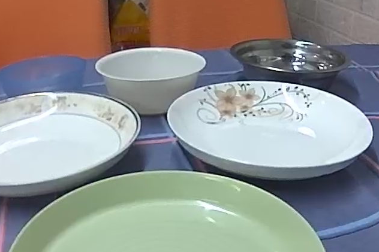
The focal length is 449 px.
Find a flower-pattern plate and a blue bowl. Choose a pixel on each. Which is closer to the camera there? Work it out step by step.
Flower-pattern plate: pixel (270, 129), depth ~ 42.3 cm
Blue bowl: pixel (43, 73), depth ~ 46.8 cm
Comparison: 42.3 < 46.8
Closer to the camera: flower-pattern plate
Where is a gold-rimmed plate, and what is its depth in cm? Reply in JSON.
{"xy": [37, 150], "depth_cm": 37.7}
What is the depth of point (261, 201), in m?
0.294
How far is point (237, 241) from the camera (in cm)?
28.0
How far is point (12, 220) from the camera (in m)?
0.293
